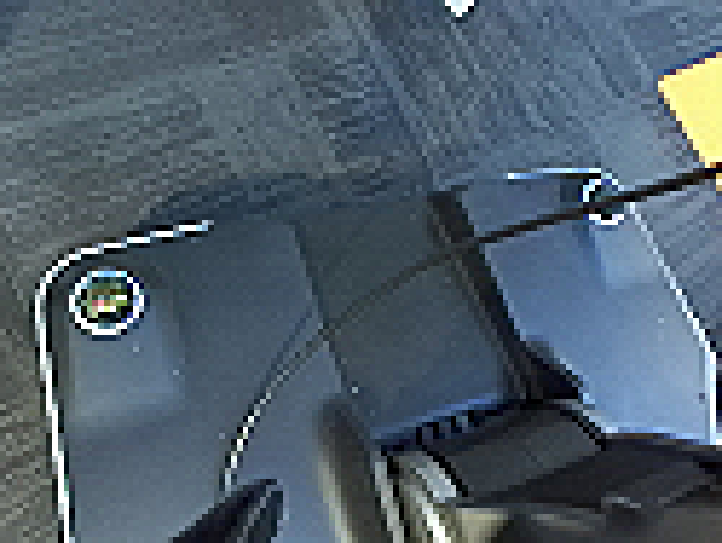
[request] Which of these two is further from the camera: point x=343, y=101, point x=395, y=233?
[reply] point x=343, y=101
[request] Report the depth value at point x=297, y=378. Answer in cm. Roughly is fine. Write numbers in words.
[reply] forty-two centimetres
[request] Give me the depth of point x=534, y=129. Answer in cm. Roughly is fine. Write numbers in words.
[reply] one hundred one centimetres
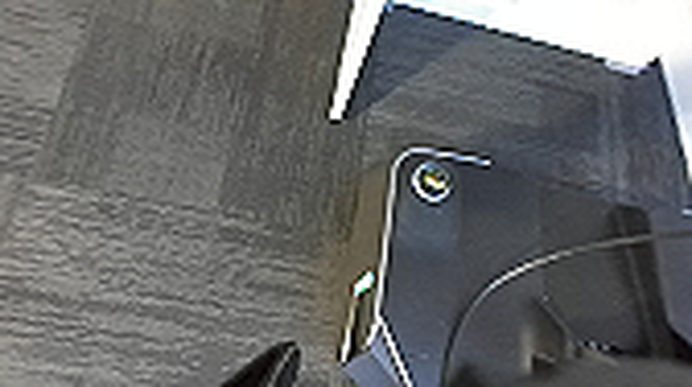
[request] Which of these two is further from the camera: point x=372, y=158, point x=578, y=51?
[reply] point x=578, y=51
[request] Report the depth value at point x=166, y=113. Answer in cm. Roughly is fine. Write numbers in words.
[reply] seventy-three centimetres
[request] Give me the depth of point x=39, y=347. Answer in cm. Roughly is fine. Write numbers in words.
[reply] sixty centimetres
